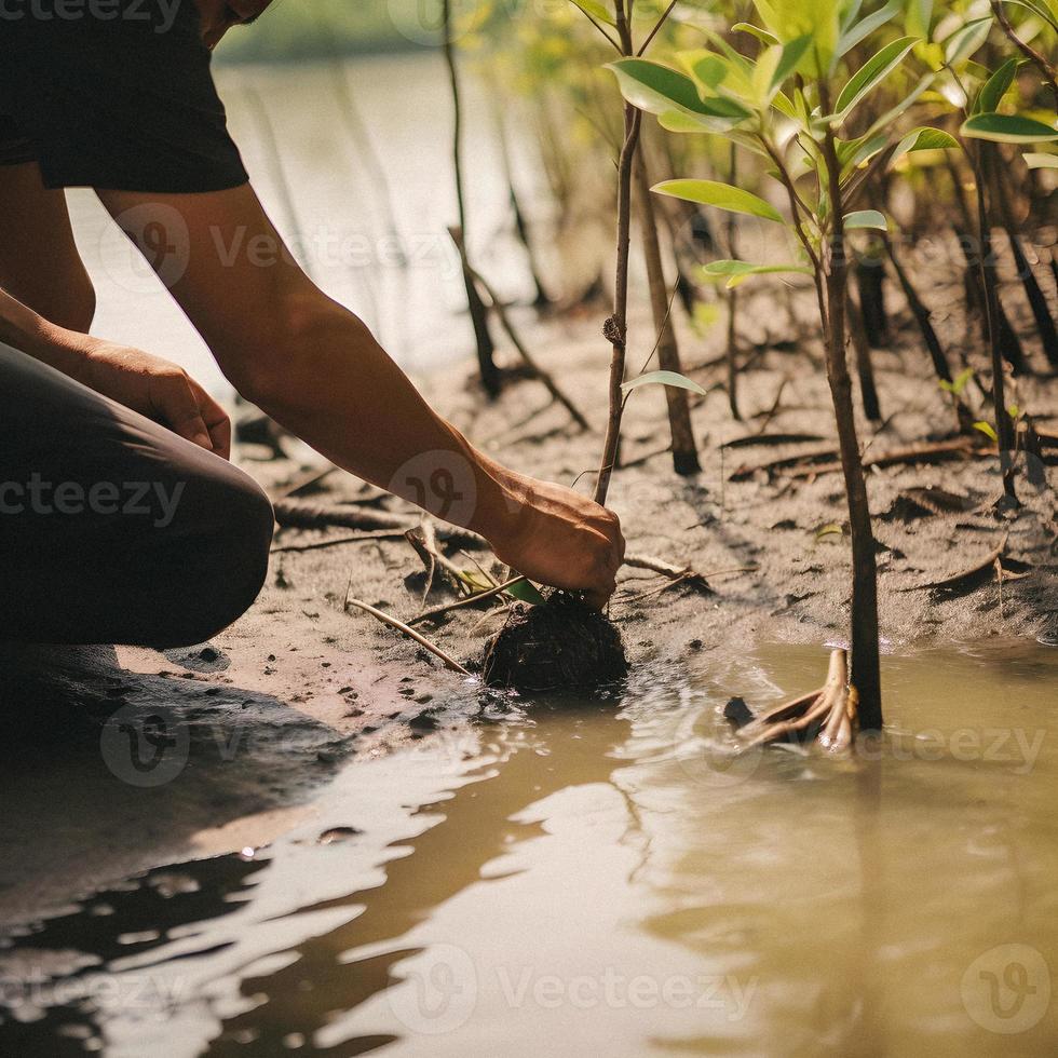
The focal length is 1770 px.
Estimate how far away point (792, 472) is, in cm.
171.9
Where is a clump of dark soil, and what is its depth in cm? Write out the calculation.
Position in the image: (554, 648)
Edges: (485, 653), (622, 642)
Span in pixels = √((622 - 485)² + (653 - 642)²) = 137 px
Physical span ≈ 10.6 cm
Depth = focal length · physical span / span in pixels = 1770 · 10.6 / 137 = 136.9 cm
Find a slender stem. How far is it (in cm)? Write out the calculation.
Position in the image: (852, 449)
Edges: (825, 82), (873, 724)
Span in pixels = √((873 - 825)² + (724 - 82)²) = 644 px
Physical span ≈ 42.7 cm
Depth = focal length · physical span / span in pixels = 1770 · 42.7 / 644 = 117.4 cm
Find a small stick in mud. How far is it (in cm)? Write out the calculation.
Position in the image: (405, 631)
Edges: (346, 595), (472, 674)
Span in pixels = √((472 - 346)² + (674 - 595)²) = 149 px
Physical span ≈ 12.0 cm
Depth = focal length · physical span / span in pixels = 1770 · 12.0 / 149 = 142.6 cm
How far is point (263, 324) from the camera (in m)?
1.256
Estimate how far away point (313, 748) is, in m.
1.268
